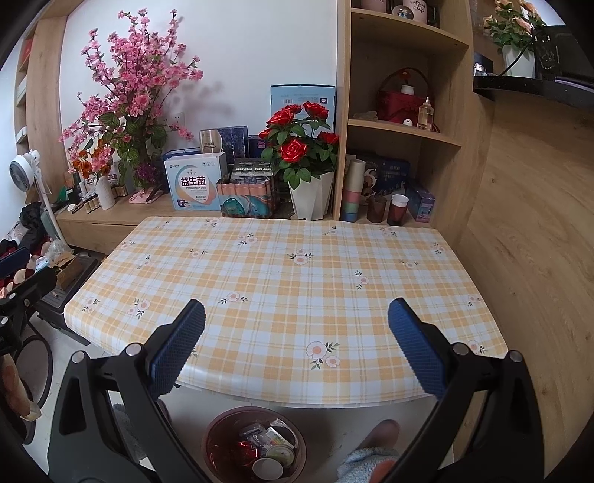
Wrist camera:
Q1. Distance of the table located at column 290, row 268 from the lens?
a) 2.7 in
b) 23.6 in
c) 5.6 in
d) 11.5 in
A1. b

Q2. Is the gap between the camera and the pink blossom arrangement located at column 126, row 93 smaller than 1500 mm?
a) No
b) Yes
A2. b

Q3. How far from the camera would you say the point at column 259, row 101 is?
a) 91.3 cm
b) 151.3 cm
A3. a

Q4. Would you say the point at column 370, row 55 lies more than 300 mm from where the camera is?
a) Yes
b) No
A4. a

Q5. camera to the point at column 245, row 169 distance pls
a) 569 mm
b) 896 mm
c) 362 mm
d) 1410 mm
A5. b

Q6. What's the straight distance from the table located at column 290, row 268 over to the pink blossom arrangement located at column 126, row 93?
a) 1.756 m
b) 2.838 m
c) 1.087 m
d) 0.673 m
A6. c

